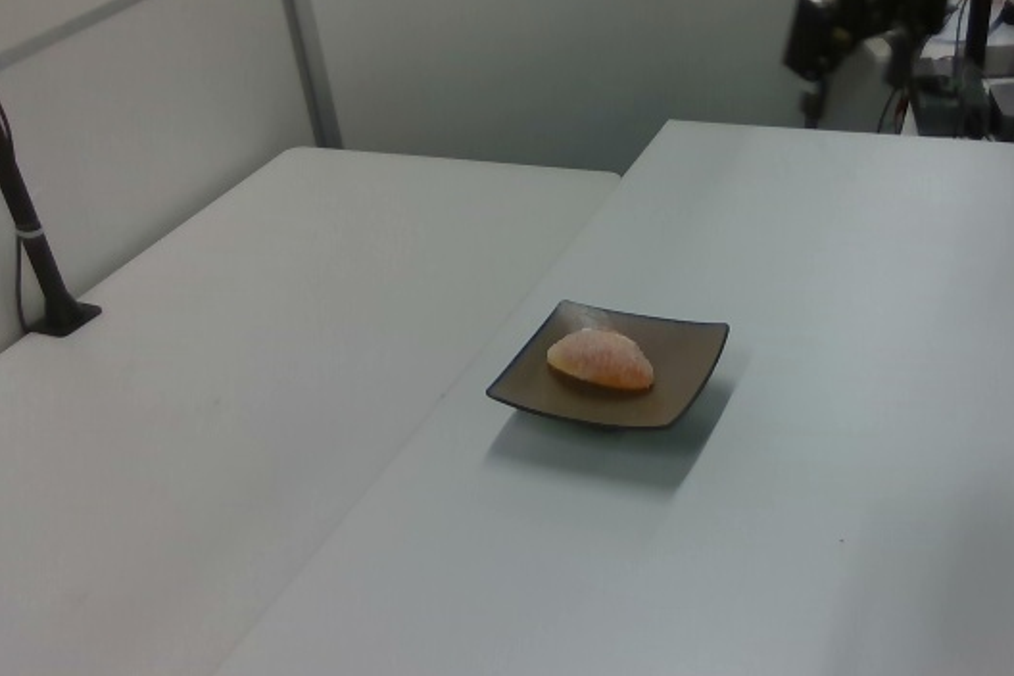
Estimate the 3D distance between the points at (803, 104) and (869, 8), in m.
0.090
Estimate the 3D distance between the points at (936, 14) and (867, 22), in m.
0.087
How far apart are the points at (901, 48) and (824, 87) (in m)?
0.091
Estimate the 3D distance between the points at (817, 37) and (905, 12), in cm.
8.4
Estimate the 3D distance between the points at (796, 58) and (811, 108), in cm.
4.8
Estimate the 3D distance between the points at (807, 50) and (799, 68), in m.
0.018
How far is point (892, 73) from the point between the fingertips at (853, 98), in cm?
4.4
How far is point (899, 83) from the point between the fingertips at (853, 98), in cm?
4.4
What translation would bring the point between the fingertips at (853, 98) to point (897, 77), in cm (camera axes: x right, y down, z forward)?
3.9, -2.0, 0.6
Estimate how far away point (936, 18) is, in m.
0.966
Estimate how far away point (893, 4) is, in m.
0.924
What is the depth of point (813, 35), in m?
0.902
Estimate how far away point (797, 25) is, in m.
0.913
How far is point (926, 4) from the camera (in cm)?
96.4
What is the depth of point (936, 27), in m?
0.974
